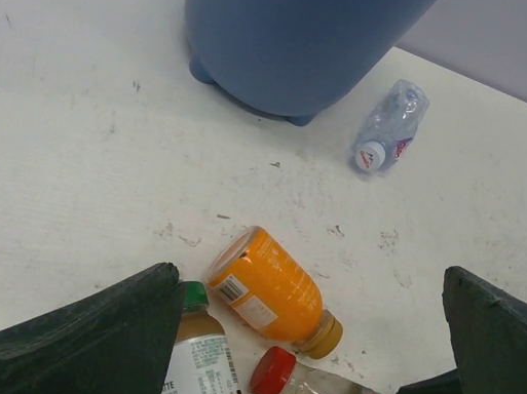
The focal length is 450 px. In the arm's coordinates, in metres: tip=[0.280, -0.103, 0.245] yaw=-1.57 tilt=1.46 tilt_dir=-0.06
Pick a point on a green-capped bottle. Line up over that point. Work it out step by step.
Green-capped bottle: at (200, 366)
Where the gripper would land: (156, 392)
Gap right in the picture ≈ 0.016 m
Gap up in the picture ≈ 0.010 m
Picture right, in the arm's axes = (cos(yaw), sin(yaw)) = (cos(-1.57), sin(-1.57)) = (0.001, -1.000)
Picture up, in the arm's axes = (-sin(yaw), cos(yaw)) = (1.000, 0.001)
Move = gap right × picture right + gap up × picture up = 0.016 × (0.001, -1.000) + 0.010 × (1.000, 0.001) = (0.010, -0.016) m
New position = tip + move = (0.280, -0.103) + (0.010, -0.016) = (0.290, -0.119) m
Length of the move = √(0.010² + (-0.016)²) = 0.019 m
Lined up already (within 0.02 m)? 0.019 < 0.02, so yes
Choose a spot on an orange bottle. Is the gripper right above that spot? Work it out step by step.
Orange bottle: at (272, 289)
Where the gripper would land: (156, 392)
Gap right in the picture ≈ 0.057 m
Gap up in the picture ≈ 0.070 m
Picture right, in the arm's axes = (cos(yaw), sin(yaw)) = (cos(-1.57), sin(-1.57)) = (0.001, -1.000)
Picture up, in the arm's axes = (-sin(yaw), cos(yaw)) = (1.000, 0.001)
Move = gap right × picture right + gap up × picture up = 0.057 × (0.001, -1.000) + 0.070 × (1.000, 0.001) = (0.070, -0.057) m
New position = tip + move = (0.280, -0.103) + (0.070, -0.057) = (0.350, -0.160) m
Length of the move = √(0.070² + (-0.057)²) = 0.090 m
Lined up (within 0.02 m)? 0.090 ≥ 0.02, so no
